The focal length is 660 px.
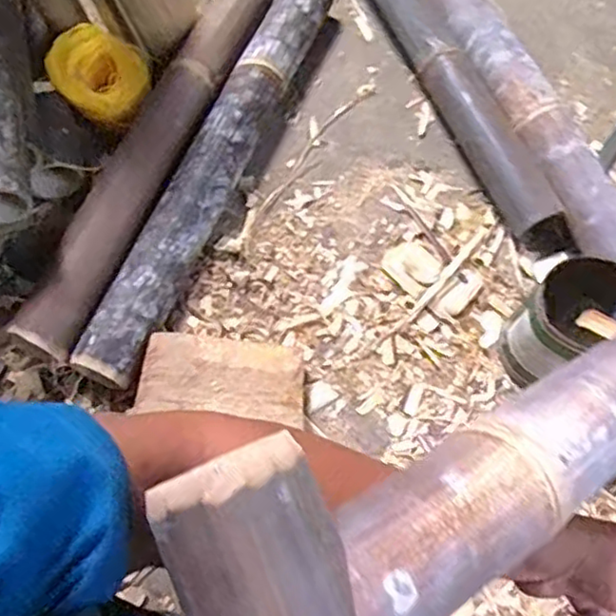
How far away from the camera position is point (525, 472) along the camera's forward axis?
30.8 centimetres

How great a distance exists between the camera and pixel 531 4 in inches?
35.68

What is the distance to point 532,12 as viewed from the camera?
0.903 m

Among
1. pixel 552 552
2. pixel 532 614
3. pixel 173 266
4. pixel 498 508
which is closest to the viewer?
pixel 498 508

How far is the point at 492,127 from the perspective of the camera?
0.789 meters

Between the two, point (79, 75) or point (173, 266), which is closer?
point (173, 266)

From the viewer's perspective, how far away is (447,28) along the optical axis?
2.729 feet

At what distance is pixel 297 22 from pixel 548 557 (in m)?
0.678

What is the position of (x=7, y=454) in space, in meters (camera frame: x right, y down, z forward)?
(-0.109, 0.053, 0.235)

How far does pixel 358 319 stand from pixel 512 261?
18.7cm

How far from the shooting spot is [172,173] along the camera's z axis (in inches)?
30.11

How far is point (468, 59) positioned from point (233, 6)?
0.306 meters

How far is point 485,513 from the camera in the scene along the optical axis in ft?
0.949

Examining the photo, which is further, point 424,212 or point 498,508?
point 424,212

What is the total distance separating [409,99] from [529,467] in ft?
2.099

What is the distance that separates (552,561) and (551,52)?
697 millimetres

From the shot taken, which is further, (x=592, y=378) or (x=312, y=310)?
(x=312, y=310)

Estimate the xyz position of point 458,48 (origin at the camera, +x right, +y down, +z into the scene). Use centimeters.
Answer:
(18.5, -32.2, 81.9)

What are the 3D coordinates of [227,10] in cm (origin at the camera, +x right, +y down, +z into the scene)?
(-10.4, -38.3, 83.9)

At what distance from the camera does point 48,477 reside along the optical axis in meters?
0.242

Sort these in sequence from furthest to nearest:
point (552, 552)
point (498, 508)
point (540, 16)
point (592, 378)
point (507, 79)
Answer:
point (540, 16)
point (507, 79)
point (552, 552)
point (592, 378)
point (498, 508)

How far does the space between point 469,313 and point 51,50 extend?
593 mm

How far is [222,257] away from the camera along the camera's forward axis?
76.0 centimetres
